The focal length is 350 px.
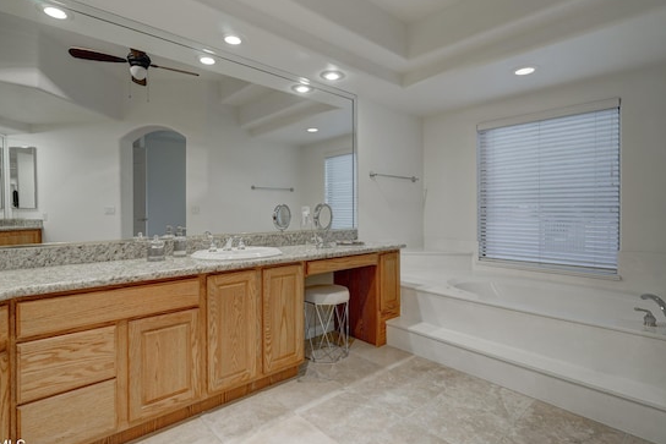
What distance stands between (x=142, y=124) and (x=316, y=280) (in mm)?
1786

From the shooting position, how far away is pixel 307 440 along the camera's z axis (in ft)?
5.59

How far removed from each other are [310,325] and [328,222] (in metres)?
0.91

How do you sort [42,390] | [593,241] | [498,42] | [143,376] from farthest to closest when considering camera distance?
[593,241] → [498,42] → [143,376] → [42,390]

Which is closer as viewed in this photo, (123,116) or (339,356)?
(123,116)

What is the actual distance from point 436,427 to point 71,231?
218 cm

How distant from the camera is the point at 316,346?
2.84m

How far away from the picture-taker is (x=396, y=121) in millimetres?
3691

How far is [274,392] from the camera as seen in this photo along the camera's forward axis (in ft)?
7.04

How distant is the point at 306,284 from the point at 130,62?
2004mm

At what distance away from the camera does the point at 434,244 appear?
398cm

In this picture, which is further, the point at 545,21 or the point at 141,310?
the point at 545,21

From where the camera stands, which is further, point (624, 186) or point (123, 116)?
point (624, 186)

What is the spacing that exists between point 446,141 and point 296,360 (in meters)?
2.82

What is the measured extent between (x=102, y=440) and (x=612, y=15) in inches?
137

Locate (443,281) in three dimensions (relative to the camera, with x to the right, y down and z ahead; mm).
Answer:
(1017, 545, 3225)

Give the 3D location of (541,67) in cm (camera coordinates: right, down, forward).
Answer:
(158, -117, 260)

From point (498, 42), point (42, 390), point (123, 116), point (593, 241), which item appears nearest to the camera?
point (42, 390)

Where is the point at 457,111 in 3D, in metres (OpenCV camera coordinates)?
(1.34, -1.20, 3.73)

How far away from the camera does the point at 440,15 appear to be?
253 cm

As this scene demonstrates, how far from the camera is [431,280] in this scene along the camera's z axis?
10.6ft

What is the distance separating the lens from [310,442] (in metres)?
1.69

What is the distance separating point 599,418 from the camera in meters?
1.86
